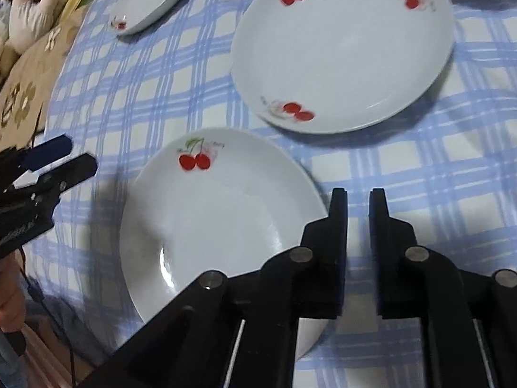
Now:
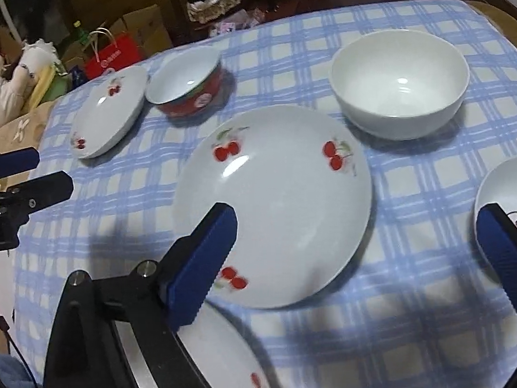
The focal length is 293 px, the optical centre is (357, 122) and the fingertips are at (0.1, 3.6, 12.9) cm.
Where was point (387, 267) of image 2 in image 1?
[467, 99]
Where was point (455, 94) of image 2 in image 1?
out of view
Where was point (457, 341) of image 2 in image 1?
out of view
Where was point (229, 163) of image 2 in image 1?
[297, 7]
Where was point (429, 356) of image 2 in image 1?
[505, 205]
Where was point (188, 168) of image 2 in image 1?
[249, 16]
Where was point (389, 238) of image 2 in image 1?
[468, 72]
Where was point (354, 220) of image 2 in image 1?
[434, 50]
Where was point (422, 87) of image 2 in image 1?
out of view
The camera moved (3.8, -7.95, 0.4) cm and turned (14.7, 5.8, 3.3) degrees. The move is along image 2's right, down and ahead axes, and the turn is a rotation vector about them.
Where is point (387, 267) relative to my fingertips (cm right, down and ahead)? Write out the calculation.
In image 1: (467, 99)
Lens distortion: too large to triangulate
Depth ≈ 20.7 cm
Right of the camera ≈ 2.3 cm
Down from the camera ≈ 11.2 cm
From the fingertips = (right, down, depth) − fingertips = (2.3, 11.2, 20.7) − (0.1, 3.6, 12.9) = (2.2, 7.6, 7.8) cm
Between the fingers? no
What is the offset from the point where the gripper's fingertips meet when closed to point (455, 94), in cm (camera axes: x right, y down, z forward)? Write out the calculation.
In image 1: out of view, so can't triangulate
Depth ≈ 27.9 cm
Right of the camera ≈ 9.7 cm
Down from the camera ≈ -2.8 cm
From the fingertips = (right, down, depth) − fingertips = (9.7, -2.8, 27.9) − (0.1, 3.6, 12.9) = (9.6, -6.4, 15.0) cm
Between the fingers? no
